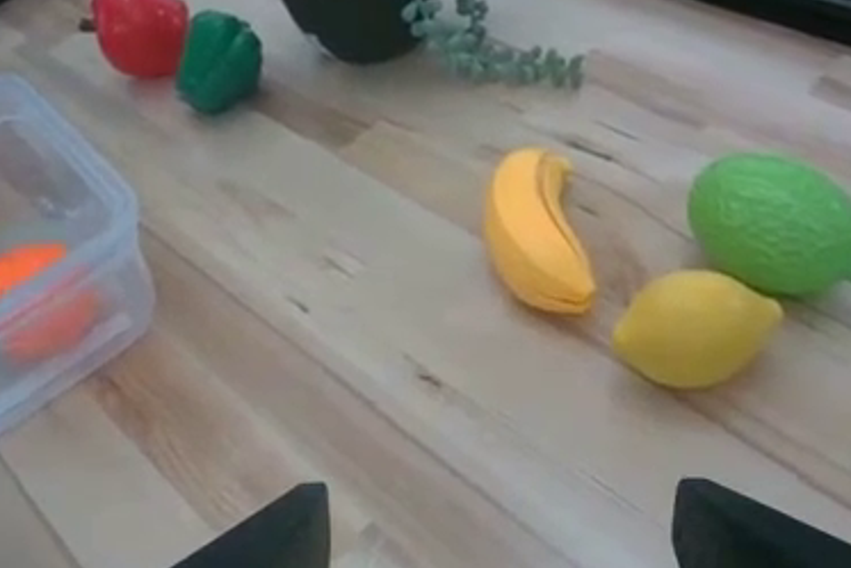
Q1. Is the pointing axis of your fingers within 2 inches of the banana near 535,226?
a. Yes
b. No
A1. a.

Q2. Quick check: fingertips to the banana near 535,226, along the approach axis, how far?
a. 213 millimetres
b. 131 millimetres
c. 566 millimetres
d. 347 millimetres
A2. a.

